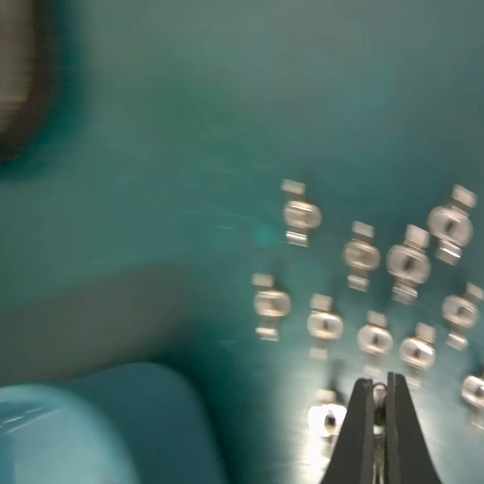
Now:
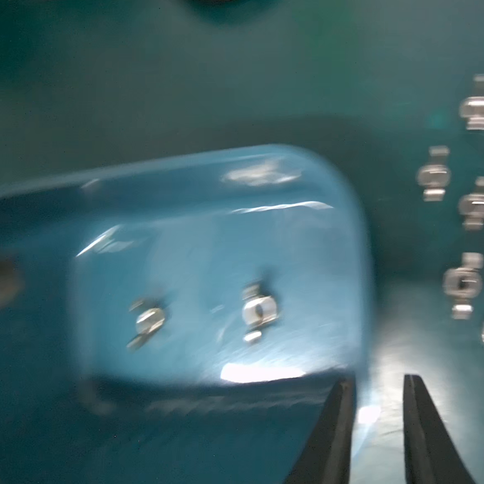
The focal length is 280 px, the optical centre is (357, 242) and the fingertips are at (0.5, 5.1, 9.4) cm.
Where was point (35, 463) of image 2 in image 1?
out of view
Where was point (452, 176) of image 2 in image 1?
[291, 297]
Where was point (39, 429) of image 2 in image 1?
out of view
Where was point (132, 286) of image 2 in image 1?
out of view
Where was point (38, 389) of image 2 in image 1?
out of view
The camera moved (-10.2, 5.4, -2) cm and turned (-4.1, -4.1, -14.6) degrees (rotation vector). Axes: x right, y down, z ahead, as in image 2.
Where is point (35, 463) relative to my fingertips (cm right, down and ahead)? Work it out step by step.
In image 1: out of view, so can't triangulate
Depth ~ 17.6 cm
Right of the camera ~ -20.3 cm
Down from the camera ~ 13.0 cm
Offset = (right, down, depth) - fingertips = (-20.3, 13.0, 17.6) - (0.5, 5.1, 9.4) = (-20.8, 7.9, 8.2) cm
Between the fingers? no
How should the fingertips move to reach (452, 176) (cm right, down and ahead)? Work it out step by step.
In image 1: (291, 297)
Lens distortion: small
Corrected for the turn = (291, 297) rotated by (4.1, 4.1, 14.6) degrees = (303, 261)
Disparity in x = 303 - 452 = -149 px
Pixels from centre = 303 - 357 = -54 px
Depth = (focal length * move right - pixels from centre * move ahead) / disparity = (280 * (-10.2) - (-54) * (-2)) / (-149) = (-2856 - 108) / (-149) = -2964 / (-149) = 19.9 cm
Right of the camera ~ 6.7 cm
Down from the camera ~ -4.3 cm
Offset = (right, down, depth) - fingertips = (6.7, -4.3, 19.9) - (0.5, 5.1, 9.4) = (6.2, -9.4, 10.5) cm
Between the fingers? no
